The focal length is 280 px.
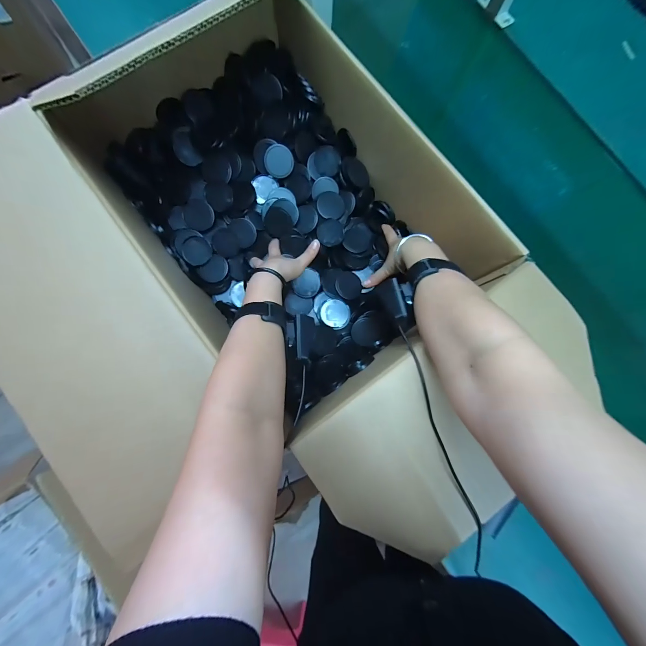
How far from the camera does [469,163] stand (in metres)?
0.884

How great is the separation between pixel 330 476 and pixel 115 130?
622 millimetres

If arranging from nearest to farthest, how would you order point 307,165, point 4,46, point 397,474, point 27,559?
point 397,474 < point 307,165 < point 27,559 < point 4,46

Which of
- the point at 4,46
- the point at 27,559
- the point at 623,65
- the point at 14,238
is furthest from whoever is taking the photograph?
the point at 4,46

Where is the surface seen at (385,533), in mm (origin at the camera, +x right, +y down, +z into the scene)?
(67, 227, 298)

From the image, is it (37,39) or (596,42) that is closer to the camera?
(596,42)

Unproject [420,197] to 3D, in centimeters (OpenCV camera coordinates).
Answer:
(16.0, -20.7, 45.6)

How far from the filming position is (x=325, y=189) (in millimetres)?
513

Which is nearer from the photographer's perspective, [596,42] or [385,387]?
[385,387]

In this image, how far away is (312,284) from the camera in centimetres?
48.4

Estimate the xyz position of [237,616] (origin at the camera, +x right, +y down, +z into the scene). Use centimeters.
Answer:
(-4.4, 15.2, 14.3)

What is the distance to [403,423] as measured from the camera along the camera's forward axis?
312mm

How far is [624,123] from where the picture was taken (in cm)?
75.4

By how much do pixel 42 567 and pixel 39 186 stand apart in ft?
3.832

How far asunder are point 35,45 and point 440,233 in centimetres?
185.4

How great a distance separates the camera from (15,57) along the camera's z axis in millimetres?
1124

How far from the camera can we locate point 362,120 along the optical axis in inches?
17.46

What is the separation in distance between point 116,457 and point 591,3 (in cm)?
143.5

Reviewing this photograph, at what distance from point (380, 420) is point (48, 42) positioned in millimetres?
2022

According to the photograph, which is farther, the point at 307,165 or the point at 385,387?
the point at 307,165

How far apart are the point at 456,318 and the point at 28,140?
0.583m

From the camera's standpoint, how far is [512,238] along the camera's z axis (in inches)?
14.07

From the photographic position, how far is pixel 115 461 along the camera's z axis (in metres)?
0.313
